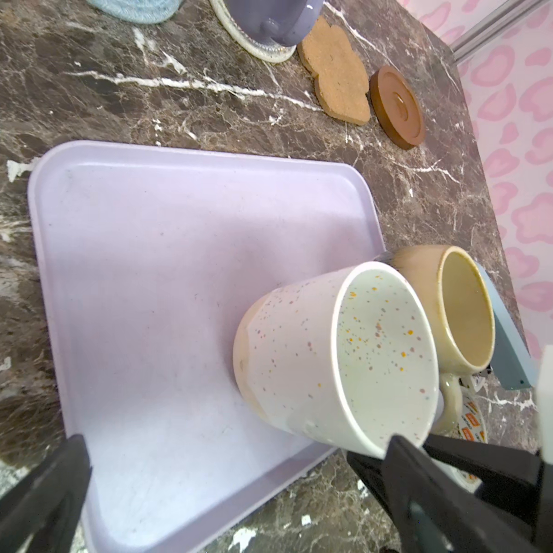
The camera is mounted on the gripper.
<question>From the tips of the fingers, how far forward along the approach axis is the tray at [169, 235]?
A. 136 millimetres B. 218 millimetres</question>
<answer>A</answer>
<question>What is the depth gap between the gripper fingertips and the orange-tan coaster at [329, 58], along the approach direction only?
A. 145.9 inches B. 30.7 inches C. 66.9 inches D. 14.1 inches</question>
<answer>D</answer>
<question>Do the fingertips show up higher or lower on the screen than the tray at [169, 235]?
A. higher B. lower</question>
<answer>B</answer>
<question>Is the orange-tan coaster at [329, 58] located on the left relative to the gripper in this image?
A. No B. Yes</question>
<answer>A</answer>
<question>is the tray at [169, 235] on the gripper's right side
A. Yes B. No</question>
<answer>B</answer>
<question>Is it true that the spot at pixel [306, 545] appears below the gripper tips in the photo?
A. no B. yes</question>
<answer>B</answer>
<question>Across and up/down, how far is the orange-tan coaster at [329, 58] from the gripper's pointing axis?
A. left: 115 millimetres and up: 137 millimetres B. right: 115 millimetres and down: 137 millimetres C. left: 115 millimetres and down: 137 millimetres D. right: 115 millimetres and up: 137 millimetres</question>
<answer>D</answer>
